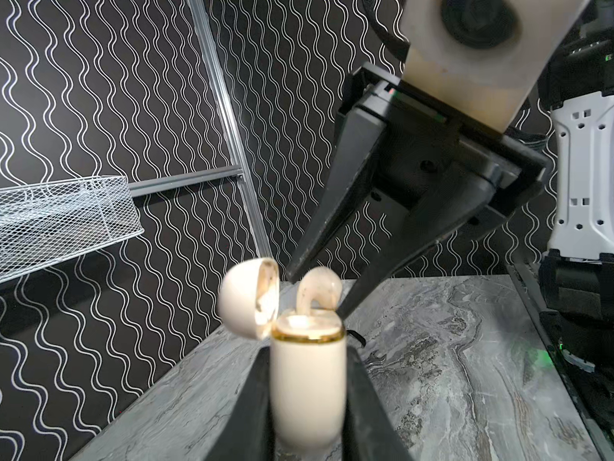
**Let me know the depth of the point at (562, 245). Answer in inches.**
Estimated at 12.9in.

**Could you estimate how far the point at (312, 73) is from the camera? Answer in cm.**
Roughly 70.3cm from the viewpoint.

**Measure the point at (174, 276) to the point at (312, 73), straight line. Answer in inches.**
Somewhere around 25.1in.

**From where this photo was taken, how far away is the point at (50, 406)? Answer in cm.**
It's about 47.3cm away.

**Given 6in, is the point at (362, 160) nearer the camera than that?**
Yes.

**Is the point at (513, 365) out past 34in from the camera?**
No.

